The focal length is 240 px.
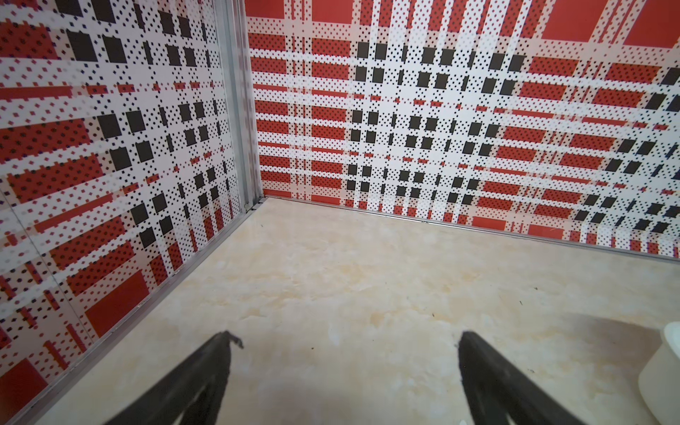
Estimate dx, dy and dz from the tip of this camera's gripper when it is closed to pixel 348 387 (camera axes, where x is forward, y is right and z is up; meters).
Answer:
(0.116, 0.005, -0.096)

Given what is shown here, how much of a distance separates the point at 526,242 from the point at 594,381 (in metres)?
0.248

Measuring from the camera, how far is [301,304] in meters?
0.282

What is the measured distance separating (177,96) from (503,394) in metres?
0.423

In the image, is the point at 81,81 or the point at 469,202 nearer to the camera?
the point at 81,81

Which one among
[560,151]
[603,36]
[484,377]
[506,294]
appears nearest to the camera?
[484,377]

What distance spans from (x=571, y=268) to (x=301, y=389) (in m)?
0.446

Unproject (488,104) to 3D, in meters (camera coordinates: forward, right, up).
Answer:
(0.413, 0.252, 0.172)

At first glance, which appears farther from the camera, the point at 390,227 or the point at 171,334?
the point at 390,227

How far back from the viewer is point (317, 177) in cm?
51.8

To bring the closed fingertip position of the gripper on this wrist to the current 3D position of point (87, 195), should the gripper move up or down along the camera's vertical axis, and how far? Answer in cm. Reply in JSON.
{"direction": "up", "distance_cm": 6.5}

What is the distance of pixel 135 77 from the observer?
268 mm

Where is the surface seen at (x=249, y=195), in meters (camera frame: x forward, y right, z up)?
(0.515, -0.202, 0.030)

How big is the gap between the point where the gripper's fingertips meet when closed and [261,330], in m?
0.188

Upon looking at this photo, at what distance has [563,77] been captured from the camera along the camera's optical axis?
381mm

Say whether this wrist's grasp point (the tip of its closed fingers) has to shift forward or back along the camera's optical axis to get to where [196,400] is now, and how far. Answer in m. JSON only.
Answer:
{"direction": "back", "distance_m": 0.017}

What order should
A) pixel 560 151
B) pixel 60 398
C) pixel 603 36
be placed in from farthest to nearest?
1. pixel 560 151
2. pixel 603 36
3. pixel 60 398

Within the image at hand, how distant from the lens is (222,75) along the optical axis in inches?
16.04

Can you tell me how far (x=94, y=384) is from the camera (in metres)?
0.196

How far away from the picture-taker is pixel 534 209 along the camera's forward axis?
48.3 centimetres

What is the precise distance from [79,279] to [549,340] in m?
0.510

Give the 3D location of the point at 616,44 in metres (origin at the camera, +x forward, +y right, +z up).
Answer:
(0.353, 0.408, 0.231)

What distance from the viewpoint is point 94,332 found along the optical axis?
0.262 meters

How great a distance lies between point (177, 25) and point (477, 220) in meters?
0.596

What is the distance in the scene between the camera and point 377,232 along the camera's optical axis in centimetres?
42.7

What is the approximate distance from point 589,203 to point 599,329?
0.934ft
